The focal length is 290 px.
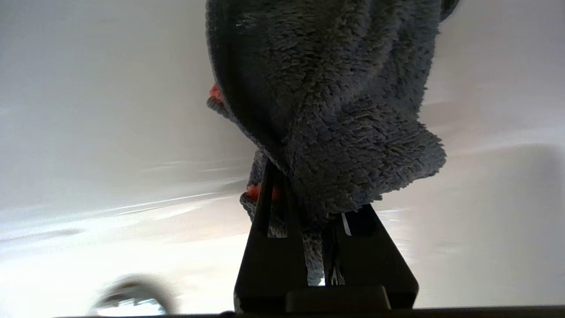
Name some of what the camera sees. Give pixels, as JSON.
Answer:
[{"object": "towel", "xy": [335, 97]}]

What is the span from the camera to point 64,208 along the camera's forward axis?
0.732ft
